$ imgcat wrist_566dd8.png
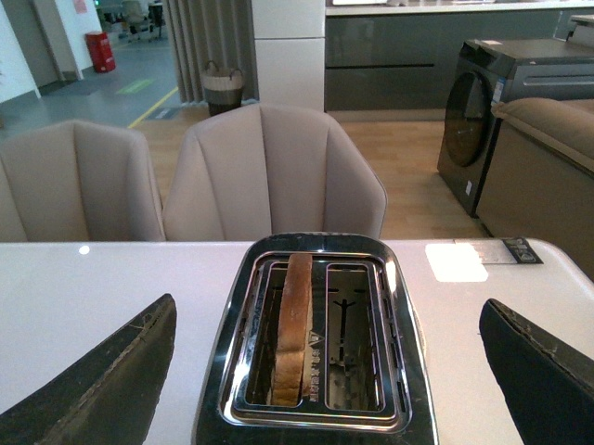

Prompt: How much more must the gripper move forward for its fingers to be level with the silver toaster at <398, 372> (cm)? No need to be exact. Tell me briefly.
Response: Something like 9 cm.

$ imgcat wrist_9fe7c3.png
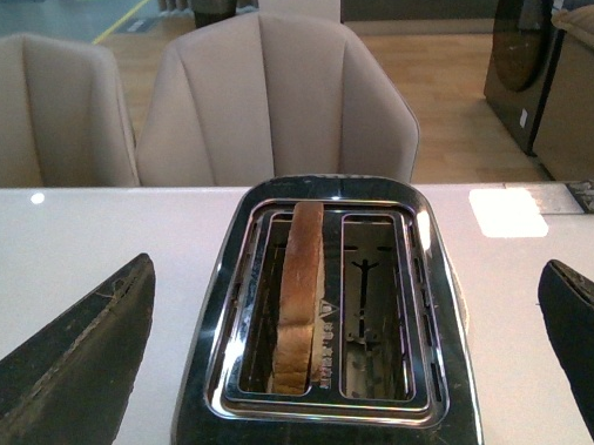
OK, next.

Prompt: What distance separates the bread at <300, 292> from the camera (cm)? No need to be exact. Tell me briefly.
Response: 24 cm from the camera.

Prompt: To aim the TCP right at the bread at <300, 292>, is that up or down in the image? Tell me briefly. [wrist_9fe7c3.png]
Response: In the picture, down.

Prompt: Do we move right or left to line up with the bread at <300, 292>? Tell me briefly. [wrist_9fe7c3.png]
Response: I'm going with left.

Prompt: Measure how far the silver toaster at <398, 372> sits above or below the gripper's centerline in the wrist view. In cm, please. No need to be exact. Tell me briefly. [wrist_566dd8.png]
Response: Target offset 14 cm down.

